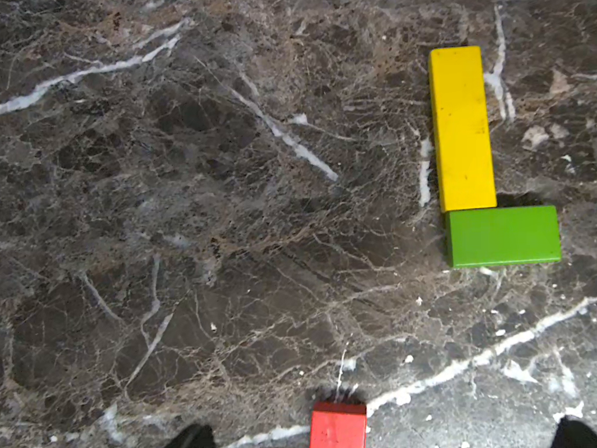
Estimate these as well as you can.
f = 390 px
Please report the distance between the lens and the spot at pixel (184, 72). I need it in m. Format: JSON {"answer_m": 0.263}
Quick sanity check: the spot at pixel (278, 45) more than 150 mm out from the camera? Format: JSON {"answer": true}
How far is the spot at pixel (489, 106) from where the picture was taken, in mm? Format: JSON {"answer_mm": 221}
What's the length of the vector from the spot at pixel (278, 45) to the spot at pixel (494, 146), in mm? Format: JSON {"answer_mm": 147}
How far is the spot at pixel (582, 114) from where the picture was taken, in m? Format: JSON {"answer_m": 0.208}
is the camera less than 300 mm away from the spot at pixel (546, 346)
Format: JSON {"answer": true}
